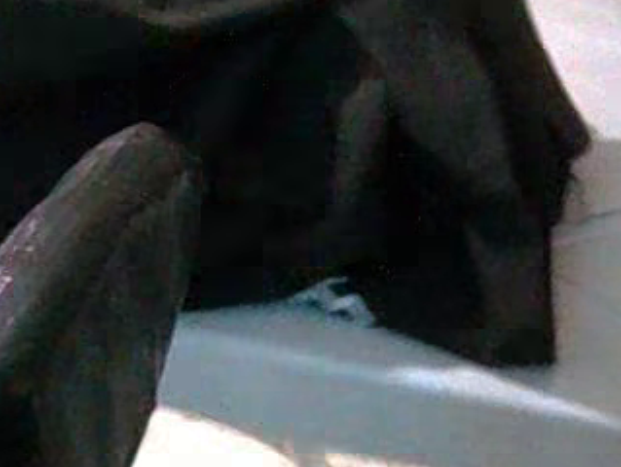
Question: From this vantage point, how far off is pixel (205, 28)? In millimeters, please. Roughly is fine. Format: JSON
Answer: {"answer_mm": 268}

Question: From this vantage point, how far off is pixel (452, 12)? In millimeters, please. Roughly is fine. Format: JSON
Answer: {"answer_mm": 303}

Question: From this vantage point, how far off is pixel (419, 156)? In millimeters, please. Roughly is fine. Format: JSON
Answer: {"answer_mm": 265}

Question: From this vantage point, how far off is pixel (115, 306)? In millimeters, please. Roughly is fine. Format: JSON
Answer: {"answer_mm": 75}

Question: From this vantage point, how far off is pixel (261, 135)? In millimeters, please. Roughly is fine. Format: JSON
Answer: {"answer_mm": 273}

Question: From this vantage point, how far off is pixel (104, 207)? In millimeters, please. Roughly is fine. Format: JSON
Answer: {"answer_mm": 79}

Question: How far away does pixel (470, 106) sit from the point where this was shot? In millimeters, please. Roughly is fine. Format: JSON
Answer: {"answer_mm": 273}

Question: Find the distance between pixel (261, 135) and pixel (452, 12). In millimeters, please. Roughly is fine. Format: JSON
Answer: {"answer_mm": 95}

